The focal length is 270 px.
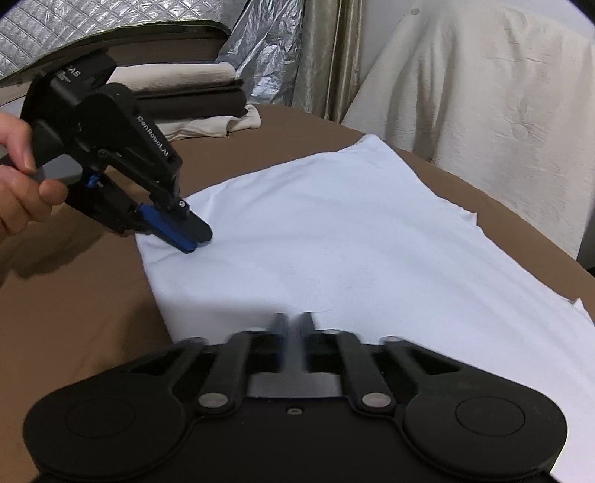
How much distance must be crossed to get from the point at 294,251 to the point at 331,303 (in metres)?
0.053

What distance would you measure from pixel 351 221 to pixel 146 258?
0.574 ft

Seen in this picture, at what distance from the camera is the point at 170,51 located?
0.776m

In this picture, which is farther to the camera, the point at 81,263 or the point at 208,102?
the point at 208,102

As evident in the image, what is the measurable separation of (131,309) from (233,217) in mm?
118

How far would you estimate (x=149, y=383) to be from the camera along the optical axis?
60mm

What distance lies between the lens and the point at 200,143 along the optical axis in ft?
1.390

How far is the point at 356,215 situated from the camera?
254 millimetres

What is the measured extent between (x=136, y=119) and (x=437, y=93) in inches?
27.59

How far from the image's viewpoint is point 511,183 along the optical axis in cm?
48.9

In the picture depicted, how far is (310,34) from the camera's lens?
2.804ft

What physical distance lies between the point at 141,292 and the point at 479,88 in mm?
738

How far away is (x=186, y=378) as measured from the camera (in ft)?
0.229

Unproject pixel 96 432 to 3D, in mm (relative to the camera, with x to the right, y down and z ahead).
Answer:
(-40, 35, 39)

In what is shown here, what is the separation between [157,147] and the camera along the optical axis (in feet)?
0.498

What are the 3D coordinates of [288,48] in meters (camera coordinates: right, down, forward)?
(-0.020, -0.851, 0.897)

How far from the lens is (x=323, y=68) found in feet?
3.220

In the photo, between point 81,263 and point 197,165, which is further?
point 197,165

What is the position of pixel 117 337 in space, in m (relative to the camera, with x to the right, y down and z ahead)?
(-0.106, 0.047, 0.142)

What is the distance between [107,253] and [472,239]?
346 mm

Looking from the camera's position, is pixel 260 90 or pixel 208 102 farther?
pixel 260 90

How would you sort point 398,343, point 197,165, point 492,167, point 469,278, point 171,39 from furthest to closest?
point 171,39
point 492,167
point 197,165
point 469,278
point 398,343

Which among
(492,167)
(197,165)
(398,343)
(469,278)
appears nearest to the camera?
(398,343)
